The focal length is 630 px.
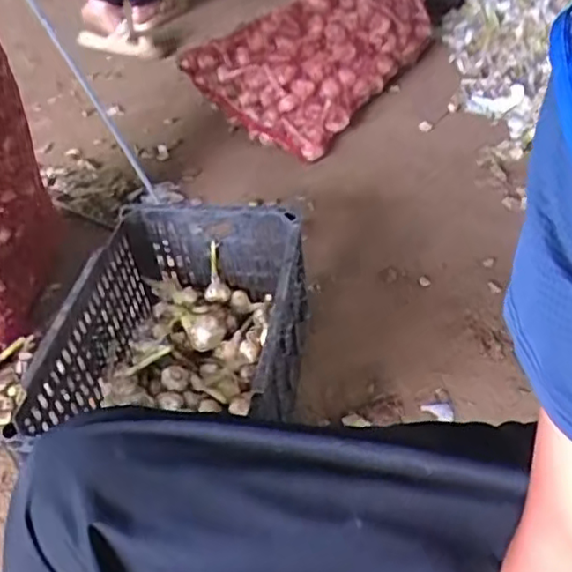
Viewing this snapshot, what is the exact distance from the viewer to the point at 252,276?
41.09 inches

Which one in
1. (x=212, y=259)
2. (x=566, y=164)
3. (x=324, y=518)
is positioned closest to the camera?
(x=566, y=164)

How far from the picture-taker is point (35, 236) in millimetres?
1088

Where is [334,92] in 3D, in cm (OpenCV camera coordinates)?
(11.2, -44.4, 145.7)

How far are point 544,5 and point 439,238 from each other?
0.851 m

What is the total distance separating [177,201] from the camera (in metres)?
1.401

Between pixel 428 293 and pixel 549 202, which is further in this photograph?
pixel 428 293

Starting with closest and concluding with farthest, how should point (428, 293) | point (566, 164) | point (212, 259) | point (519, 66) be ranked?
point (566, 164), point (212, 259), point (428, 293), point (519, 66)

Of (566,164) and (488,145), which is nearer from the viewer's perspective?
(566,164)

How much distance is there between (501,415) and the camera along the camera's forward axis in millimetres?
950

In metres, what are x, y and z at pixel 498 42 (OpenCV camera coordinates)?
(0.558, -0.639, 1.658)

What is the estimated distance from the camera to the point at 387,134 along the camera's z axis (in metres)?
1.486

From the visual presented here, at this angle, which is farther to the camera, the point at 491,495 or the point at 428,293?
the point at 428,293

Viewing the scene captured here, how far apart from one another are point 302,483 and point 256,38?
4.097 feet

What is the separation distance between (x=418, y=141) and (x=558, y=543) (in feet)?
4.021

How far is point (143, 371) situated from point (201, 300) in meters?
0.168

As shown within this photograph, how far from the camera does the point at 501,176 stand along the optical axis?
133.9 centimetres

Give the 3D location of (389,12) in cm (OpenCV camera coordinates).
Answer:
(25.5, -67.5, 156.1)

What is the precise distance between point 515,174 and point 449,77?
1.466 feet

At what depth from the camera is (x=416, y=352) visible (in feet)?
3.319

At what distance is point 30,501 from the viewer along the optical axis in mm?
379

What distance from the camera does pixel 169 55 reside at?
2136mm

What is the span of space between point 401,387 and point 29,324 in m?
0.636
